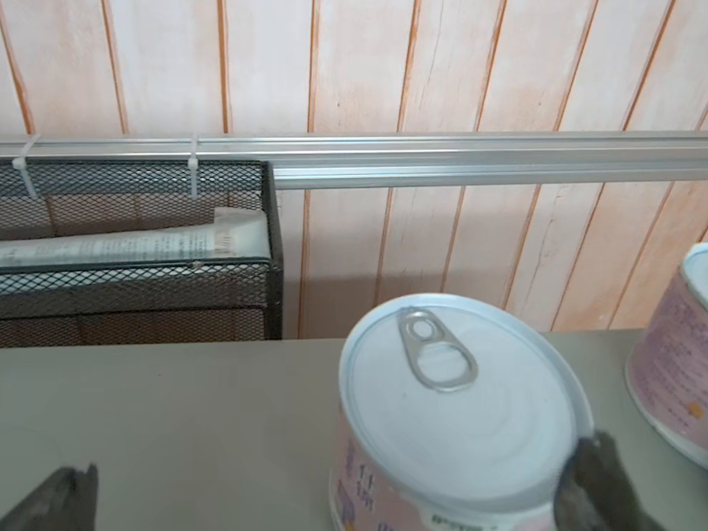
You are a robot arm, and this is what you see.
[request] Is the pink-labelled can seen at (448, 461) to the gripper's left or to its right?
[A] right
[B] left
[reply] A
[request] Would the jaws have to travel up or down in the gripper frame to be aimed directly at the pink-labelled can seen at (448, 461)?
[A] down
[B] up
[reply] A
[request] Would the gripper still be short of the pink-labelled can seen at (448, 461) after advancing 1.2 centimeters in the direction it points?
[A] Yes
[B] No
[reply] A
